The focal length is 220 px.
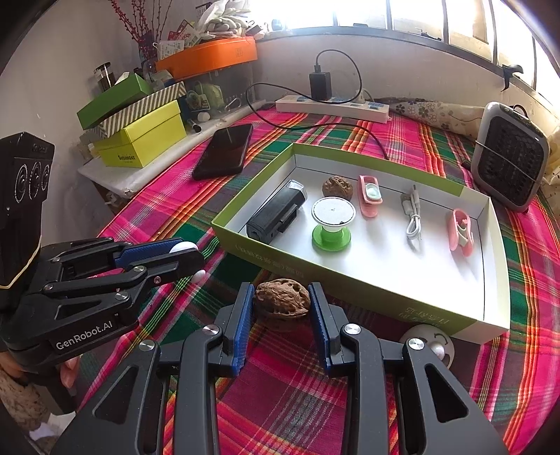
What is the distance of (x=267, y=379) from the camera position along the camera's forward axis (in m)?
0.12

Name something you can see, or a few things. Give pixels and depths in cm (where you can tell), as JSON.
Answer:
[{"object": "ball", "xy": [183, 247], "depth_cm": 14.3}, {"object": "brown walnut", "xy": [282, 303], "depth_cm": 10.0}, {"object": "white round toy", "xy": [432, 341], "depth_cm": 9.3}, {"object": "white cable", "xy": [413, 217]}, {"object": "green-and-white spool", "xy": [333, 224], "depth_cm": 14.9}]

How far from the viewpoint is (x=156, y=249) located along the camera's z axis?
0.14 metres

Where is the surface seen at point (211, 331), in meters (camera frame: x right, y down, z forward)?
(-0.027, 0.039, 0.077)

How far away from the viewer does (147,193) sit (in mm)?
286

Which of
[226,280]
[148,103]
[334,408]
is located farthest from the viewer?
[148,103]

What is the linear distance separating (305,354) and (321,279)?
5.1cm

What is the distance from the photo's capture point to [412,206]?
183 millimetres

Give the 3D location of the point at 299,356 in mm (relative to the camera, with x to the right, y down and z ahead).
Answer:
(14, 79, 124)

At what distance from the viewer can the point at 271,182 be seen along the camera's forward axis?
225 mm

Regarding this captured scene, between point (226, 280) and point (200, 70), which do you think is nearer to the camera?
point (226, 280)

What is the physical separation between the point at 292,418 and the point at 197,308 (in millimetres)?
109

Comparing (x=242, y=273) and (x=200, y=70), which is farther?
(x=200, y=70)

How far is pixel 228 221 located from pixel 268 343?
10.3 cm

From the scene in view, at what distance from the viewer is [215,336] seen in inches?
2.92

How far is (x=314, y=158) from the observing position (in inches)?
9.38

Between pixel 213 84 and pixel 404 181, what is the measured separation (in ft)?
1.63

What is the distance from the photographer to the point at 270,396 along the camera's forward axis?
0.353ft
